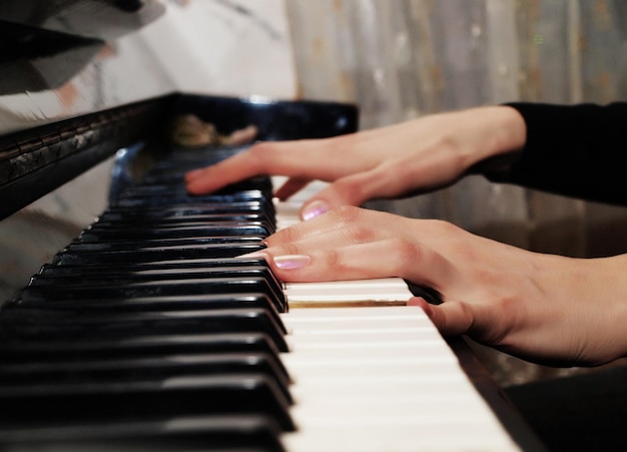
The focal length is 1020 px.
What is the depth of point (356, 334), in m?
0.349
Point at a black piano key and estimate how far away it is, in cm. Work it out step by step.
Position in the image: (159, 305)
Edges: (7, 305), (273, 303)
Span in the image = sqrt((273 - 7)^2 + (305 - 303)^2) = 266 px
Actual span ≈ 9.2 cm
Depth = focal length * actual span / span in the image = 1020 * 9.2 / 266 = 35.3 cm
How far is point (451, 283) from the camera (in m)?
0.397
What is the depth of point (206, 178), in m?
0.500
